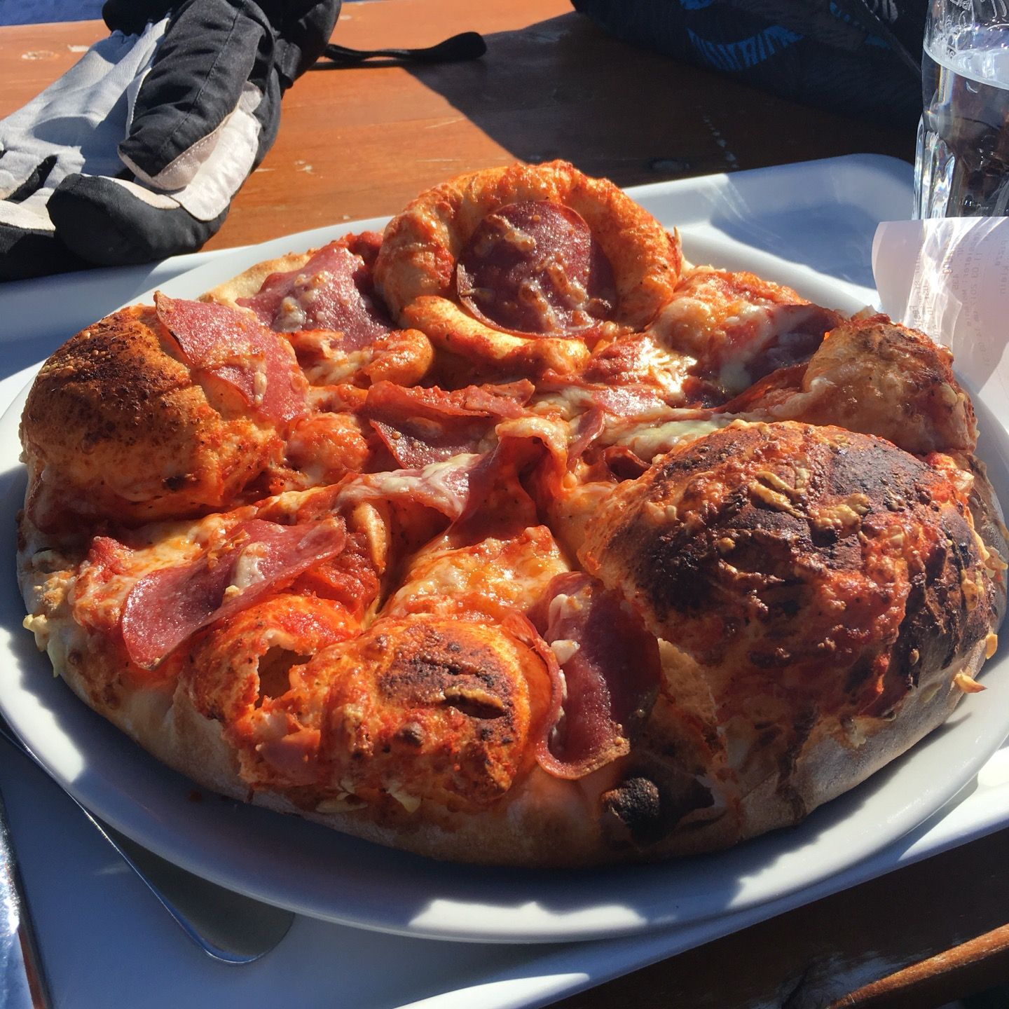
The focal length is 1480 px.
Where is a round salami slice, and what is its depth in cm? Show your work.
Location: (534, 270)
Endpoints: (462, 252), (616, 291)
Size in the image = sqrt((616 - 462)^2 + (291 - 252)^2) = 159 px
Real size: about 5.4 cm
Depth = focal length * real size / size in the image = 1480 * 5.4 / 159 = 50.3 cm
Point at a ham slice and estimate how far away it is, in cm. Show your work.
Location: (220, 582)
Endpoints: (123, 635), (341, 520)
Size in the image = sqrt((341 - 123)^2 + (635 - 520)^2) = 246 px
Real size: about 6.6 cm
Depth = focal length * real size / size in the image = 1480 * 6.6 / 246 = 39.7 cm
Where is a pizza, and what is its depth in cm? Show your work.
Location: (513, 536)
Endpoints: (25, 508), (1000, 564)
Size in the image = sqrt((1000 - 25)^2 + (564 - 508)^2) = 977 px
Real size: about 26.4 cm
Depth = focal length * real size / size in the image = 1480 * 26.4 / 977 = 40.0 cm
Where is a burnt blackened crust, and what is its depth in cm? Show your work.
Location: (806, 561)
Endpoints: (603, 518), (994, 603)
Size in the image = sqrt((994 - 603)^2 + (603 - 518)^2) = 400 px
Real size: about 9.8 cm
Depth = focal length * real size / size in the image = 1480 * 9.8 / 400 = 36.3 cm
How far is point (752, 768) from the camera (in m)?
0.365
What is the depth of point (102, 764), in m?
0.382
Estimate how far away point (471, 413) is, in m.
0.453
